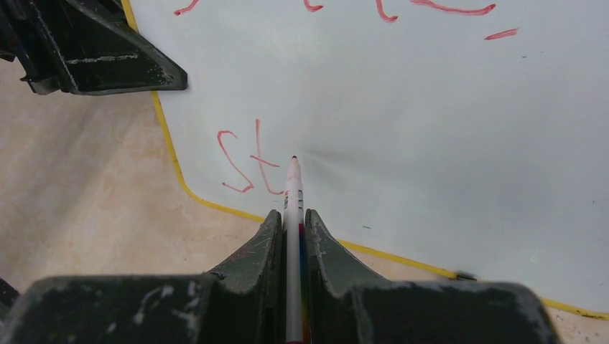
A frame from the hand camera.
Prompt: Taking depth into account, what's the distance between the spot at 237,44 and the spot at 265,42?
Response: 0.8 inches

Prompt: How far from the spot at 38,166 is the spot at 551,89?
Response: 19.7 inches

Prompt: Okay, how far behind the spot at 265,42 does the spot at 459,230 sit?
Response: 1.1 inches

Prompt: What's the z-distance of the spot at 551,89 from the camera?
Response: 5.5 inches

Prompt: In the actual world, the spot at 535,125 is how far from the spot at 459,230?
Response: 3.3 inches

Prompt: Which has the larger depth value, the spot at 38,166 or the spot at 535,125?
Response: The spot at 38,166

